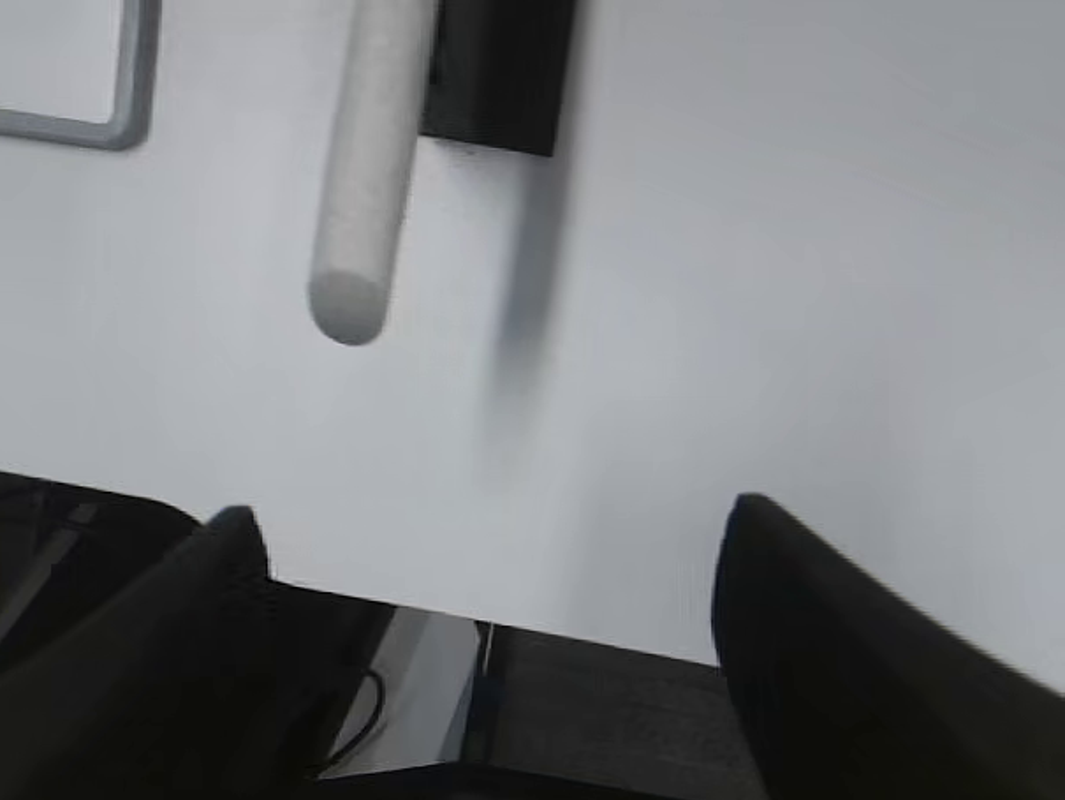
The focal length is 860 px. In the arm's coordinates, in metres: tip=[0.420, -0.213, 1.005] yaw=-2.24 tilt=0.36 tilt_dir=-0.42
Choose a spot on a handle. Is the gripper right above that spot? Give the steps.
Handle: at (389, 39)
Going straight down, the gripper lands at: (539, 406)
Offset right in the image ≈ -0.030 m
Offset up in the image ≈ 0.099 m
Image right, in the arm's axes = (cos(yaw), sin(yaw)) = (cos(-2.24), sin(-2.24)) = (-0.620, -0.784)
Image up, in the arm's axes = (-sin(yaw), cos(yaw)) = (0.784, -0.620)
Move = offset right × image right + offset up × image up = -0.030 × (-0.620, -0.784) + 0.099 × (0.784, -0.620) = (0.096, -0.038) m
New position = tip + move = (0.420, -0.213) + (0.096, -0.038) = (0.516, -0.251) m
Length of the move = √(0.096² + (-0.038)²) = 0.103 m
Lined up (within 0.02 m)? 0.103 ≥ 0.02, so no
